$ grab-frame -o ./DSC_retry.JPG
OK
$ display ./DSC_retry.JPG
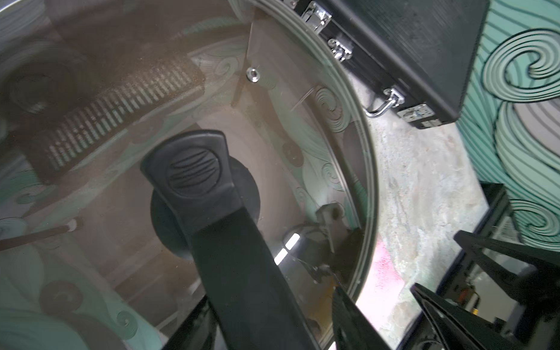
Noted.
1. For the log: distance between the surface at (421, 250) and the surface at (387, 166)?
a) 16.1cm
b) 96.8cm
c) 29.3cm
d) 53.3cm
a
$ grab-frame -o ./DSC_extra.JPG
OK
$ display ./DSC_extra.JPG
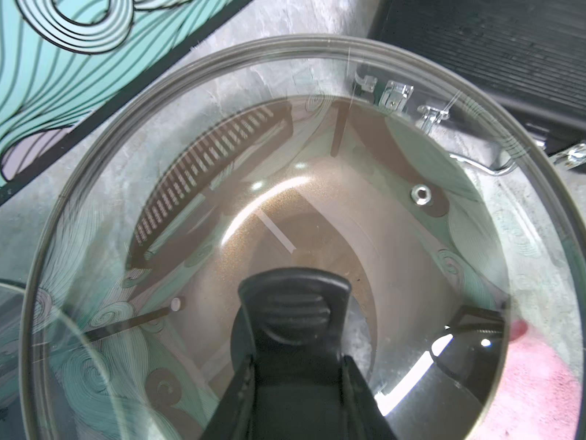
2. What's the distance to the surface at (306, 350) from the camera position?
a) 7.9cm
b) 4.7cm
a
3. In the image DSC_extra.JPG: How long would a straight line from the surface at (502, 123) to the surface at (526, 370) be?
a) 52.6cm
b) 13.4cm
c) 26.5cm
c
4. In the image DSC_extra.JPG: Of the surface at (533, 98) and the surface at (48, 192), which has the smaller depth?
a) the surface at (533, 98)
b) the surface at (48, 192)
a
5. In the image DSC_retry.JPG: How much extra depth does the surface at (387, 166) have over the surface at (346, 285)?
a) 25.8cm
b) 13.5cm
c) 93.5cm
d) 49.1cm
b
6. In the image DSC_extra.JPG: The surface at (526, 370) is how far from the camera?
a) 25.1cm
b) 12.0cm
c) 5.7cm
a
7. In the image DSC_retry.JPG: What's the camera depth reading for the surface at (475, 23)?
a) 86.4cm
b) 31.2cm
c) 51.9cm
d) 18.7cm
b
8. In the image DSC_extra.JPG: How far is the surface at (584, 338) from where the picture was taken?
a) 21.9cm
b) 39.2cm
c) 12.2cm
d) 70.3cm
c
